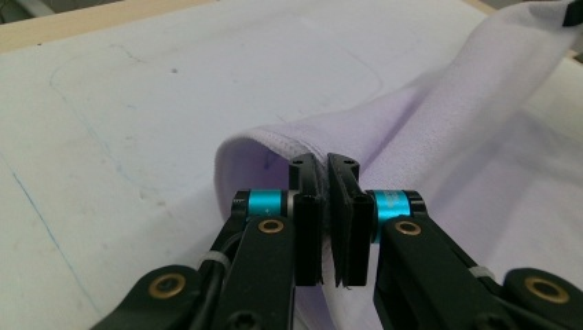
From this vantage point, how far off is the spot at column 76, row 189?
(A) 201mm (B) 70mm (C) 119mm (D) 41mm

A

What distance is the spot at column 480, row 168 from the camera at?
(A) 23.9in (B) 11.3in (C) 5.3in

B

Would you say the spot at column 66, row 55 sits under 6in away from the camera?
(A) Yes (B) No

B

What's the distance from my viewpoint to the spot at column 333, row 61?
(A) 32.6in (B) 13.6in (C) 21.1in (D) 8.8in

B

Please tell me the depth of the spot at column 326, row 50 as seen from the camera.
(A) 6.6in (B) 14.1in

B

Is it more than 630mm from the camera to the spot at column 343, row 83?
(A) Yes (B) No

B

